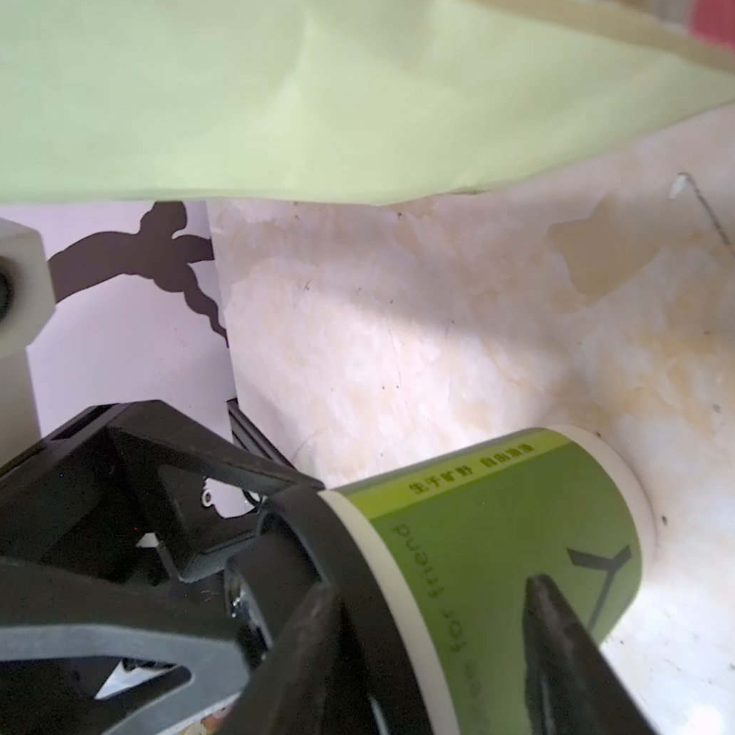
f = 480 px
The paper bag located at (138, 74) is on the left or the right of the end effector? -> left
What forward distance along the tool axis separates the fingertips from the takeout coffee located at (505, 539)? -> 0.025 m
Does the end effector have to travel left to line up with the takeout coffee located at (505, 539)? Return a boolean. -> false
